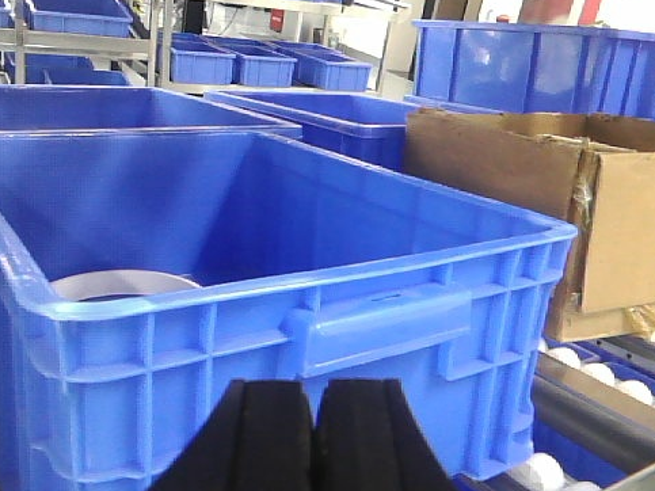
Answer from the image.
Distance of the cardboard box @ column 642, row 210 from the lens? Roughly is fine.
About 65cm
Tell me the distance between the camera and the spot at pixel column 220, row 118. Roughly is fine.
About 92cm
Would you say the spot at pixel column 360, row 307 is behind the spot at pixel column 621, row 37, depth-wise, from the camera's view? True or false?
False
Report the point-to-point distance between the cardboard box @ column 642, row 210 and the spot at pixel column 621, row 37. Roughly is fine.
About 62cm
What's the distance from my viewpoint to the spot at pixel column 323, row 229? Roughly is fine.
About 64cm
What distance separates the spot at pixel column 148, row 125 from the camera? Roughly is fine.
About 112cm
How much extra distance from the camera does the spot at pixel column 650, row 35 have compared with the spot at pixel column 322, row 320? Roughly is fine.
About 88cm
